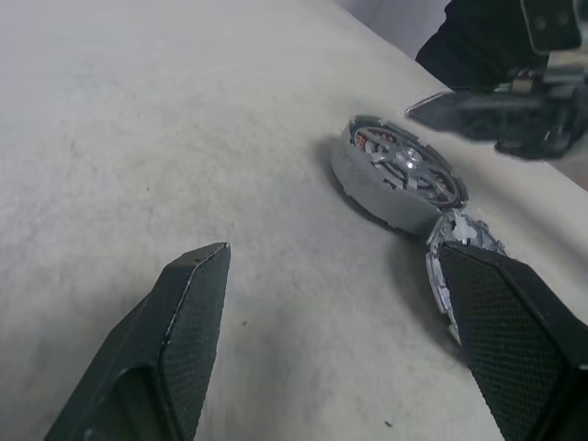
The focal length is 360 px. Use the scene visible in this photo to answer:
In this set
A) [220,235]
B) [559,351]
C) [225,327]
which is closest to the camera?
[559,351]

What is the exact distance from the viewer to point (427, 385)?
0.123m

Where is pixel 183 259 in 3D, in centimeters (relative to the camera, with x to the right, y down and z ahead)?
(-2.5, 0.8, 8.4)

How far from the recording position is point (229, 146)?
170mm

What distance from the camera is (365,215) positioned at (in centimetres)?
18.1

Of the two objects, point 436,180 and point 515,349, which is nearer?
point 515,349

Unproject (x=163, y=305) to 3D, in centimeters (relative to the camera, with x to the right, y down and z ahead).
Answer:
(-2.3, 1.5, 6.5)

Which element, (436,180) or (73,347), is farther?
(436,180)

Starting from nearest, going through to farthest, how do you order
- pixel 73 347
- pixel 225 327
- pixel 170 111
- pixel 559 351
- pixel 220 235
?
pixel 559 351 < pixel 73 347 < pixel 225 327 < pixel 220 235 < pixel 170 111

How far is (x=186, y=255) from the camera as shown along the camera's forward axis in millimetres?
89

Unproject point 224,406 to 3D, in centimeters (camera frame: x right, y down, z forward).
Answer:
(-1.7, 4.5, 8.9)

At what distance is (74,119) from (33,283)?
7.6 centimetres

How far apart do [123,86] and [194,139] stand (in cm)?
4.3

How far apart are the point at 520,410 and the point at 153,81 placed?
192mm

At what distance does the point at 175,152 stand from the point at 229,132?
35 mm

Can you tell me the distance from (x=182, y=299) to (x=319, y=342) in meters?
0.064

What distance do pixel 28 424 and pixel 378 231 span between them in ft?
0.481

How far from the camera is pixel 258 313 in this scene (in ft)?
0.379

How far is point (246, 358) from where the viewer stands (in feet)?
0.334

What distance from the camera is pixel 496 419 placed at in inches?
2.81

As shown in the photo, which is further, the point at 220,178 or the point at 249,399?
the point at 220,178

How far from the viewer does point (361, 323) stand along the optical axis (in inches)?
5.16

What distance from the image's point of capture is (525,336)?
0.208 ft
